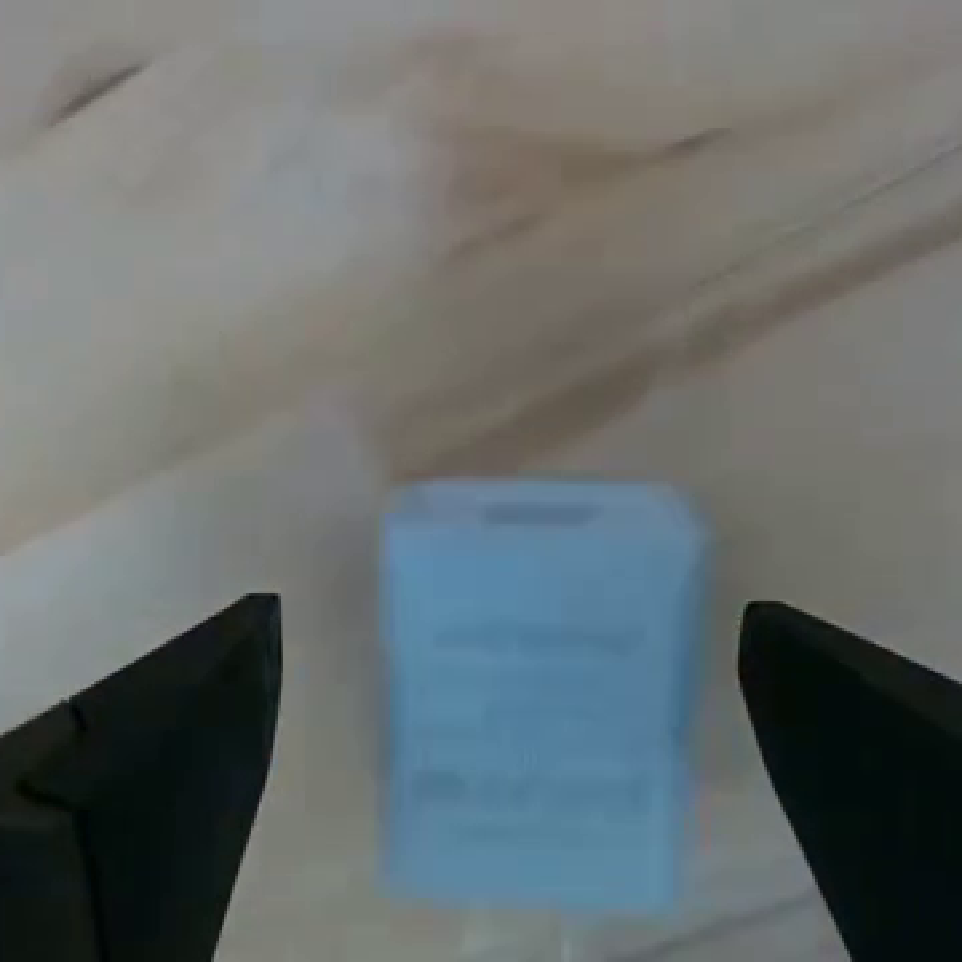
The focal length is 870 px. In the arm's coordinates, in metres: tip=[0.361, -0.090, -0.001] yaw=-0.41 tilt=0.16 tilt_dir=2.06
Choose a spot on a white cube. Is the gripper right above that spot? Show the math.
White cube: at (543, 688)
Where the gripper would land: (518, 632)
Gap right in the picture ≈ 0.003 m
Gap up in the picture ≈ 0.000 m
Picture right, in the arm's axes = (cos(yaw), sin(yaw)) = (cos(-0.41), sin(-0.41)) = (0.917, -0.399)
Picture up, in the arm's axes = (-sin(yaw), cos(yaw)) = (0.399, 0.917)
Move = gap right × picture right + gap up × picture up = 0.003 × (0.917, -0.399) + 0.000 × (0.399, 0.917) = (0.003, -0.001) m
New position = tip + move = (0.361, -0.090) + (0.003, -0.001) = (0.364, -0.091) m
Distance to move = √(0.003² + (-0.001)²) = 0.003 m
Lined up (within 0.02 m)? 0.003 < 0.02, so yes
